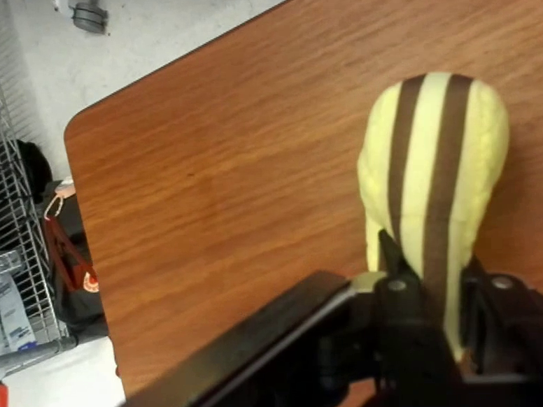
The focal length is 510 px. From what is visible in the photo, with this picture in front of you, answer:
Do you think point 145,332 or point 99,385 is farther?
point 99,385

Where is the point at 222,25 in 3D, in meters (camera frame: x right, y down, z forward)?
(-0.098, -0.370, 1.091)

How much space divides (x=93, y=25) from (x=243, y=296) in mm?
1134

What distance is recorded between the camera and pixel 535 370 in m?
0.086

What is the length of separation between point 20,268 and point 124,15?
603mm

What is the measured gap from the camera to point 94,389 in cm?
127.8

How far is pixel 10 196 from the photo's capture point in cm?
122.1

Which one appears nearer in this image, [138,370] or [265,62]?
[265,62]

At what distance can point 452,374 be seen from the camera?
0.281 ft

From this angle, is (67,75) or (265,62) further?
(67,75)

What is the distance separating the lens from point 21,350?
112.6 centimetres

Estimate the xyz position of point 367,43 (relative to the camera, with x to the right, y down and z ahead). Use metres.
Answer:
(0.039, -0.065, 0.206)

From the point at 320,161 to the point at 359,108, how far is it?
2.7 centimetres

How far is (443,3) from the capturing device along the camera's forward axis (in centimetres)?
19.1

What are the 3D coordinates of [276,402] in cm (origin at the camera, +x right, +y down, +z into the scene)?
(0.1, 3.6, 9.3)

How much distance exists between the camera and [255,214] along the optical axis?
0.762ft

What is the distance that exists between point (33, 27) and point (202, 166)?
4.117 ft

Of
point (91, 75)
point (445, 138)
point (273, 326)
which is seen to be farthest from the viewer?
point (91, 75)

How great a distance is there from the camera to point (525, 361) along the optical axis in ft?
0.292

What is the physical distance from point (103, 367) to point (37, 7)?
2.854 ft

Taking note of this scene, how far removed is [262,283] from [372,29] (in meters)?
0.118

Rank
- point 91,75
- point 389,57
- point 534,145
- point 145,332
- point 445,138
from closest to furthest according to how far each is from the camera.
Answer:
point 445,138 < point 534,145 < point 389,57 < point 145,332 < point 91,75

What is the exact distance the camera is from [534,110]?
0.575ft
